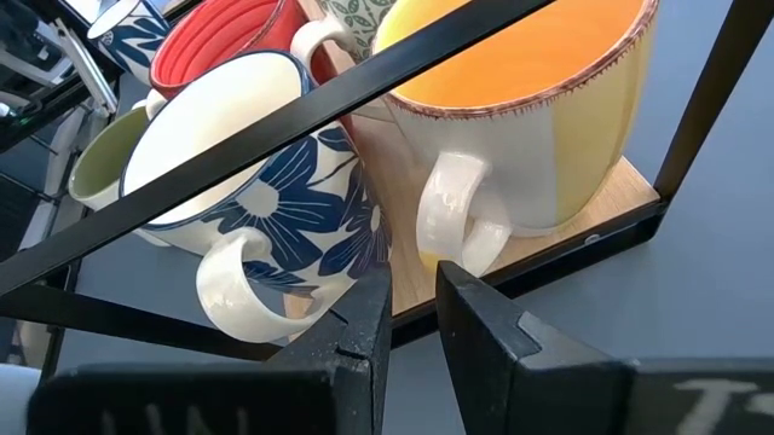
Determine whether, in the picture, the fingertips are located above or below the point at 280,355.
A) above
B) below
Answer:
A)
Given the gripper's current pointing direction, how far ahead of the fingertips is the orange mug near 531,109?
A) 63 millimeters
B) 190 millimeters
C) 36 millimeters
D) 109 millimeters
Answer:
C)
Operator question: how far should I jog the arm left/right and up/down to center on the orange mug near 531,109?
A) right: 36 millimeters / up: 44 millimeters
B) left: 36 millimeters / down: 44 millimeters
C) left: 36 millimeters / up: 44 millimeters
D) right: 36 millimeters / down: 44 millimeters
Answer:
A)
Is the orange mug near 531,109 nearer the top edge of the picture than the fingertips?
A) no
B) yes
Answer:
B)
